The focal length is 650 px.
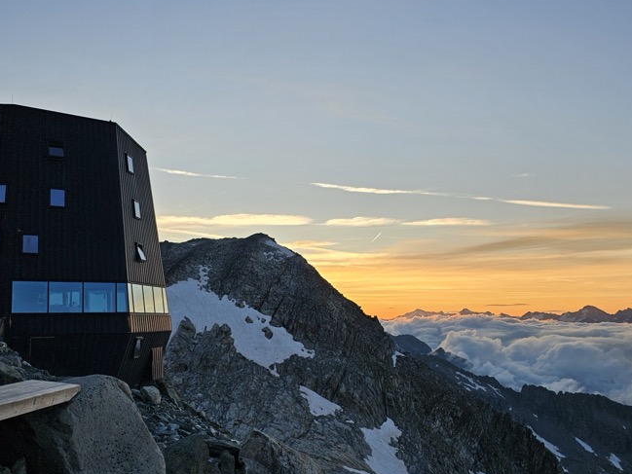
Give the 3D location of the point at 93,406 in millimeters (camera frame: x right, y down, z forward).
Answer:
(-4353, 3323, 12590)

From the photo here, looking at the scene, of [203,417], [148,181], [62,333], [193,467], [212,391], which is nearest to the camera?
[193,467]

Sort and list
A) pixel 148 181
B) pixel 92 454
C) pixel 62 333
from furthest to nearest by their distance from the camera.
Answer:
1. pixel 148 181
2. pixel 62 333
3. pixel 92 454

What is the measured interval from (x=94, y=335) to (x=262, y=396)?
46.9 metres

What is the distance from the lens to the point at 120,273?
108 ft

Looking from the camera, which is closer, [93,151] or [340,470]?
[93,151]

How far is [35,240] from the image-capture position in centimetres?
3196

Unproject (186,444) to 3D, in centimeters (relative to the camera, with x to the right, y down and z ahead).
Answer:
(-303, 484, 1498)

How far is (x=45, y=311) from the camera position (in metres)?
31.0

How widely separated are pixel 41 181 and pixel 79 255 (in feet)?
14.8

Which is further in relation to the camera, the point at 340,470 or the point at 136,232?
the point at 340,470

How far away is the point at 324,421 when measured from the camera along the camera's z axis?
75573 millimetres

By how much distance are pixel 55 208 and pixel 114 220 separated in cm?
291

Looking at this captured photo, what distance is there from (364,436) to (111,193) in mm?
54447

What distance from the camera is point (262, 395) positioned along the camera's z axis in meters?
76.4

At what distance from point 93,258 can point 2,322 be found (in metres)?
5.59

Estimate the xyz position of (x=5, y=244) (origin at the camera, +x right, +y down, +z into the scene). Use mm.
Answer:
(-15221, 397, 31608)

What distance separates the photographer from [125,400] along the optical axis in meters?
13.3

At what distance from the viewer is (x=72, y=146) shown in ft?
114

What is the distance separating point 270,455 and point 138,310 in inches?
719

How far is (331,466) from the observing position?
58371 millimetres

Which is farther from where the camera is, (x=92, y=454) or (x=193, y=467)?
(x=193, y=467)

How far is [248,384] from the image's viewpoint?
255 ft
